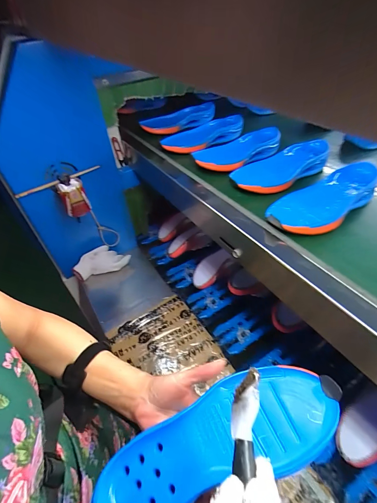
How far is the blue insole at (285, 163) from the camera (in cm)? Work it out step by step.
Edges: (237, 186), (329, 146)
Real size ≈ 21.7 cm
Size in pixels = √((329 − 237)² + (186 − 146)²) = 100 px
Focal length ≈ 260 px
Depth = focal length × real size / size in pixels = 260 × 21.7 / 100 = 56.4 cm
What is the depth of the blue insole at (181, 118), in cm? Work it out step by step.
Edges: (141, 129), (215, 107)
Real size ≈ 23.4 cm
Size in pixels = √((215 − 141)² + (129 − 107)²) = 77 px
Depth = focal length × real size / size in pixels = 260 × 23.4 / 77 = 79.0 cm
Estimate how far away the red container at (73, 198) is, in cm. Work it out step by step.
Edges: (70, 179), (84, 215)
Real size ≈ 10.7 cm
Size in pixels = √((84 − 70)² + (215 − 179)²) = 39 px
Depth = focal length × real size / size in pixels = 260 × 10.7 / 39 = 71.3 cm
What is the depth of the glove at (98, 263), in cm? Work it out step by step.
Edges: (73, 271), (130, 254)
Real size ≈ 20.5 cm
Size in pixels = √((130 − 73)² + (271 − 254)²) = 59 px
Depth = focal length × real size / size in pixels = 260 × 20.5 / 59 = 90.3 cm
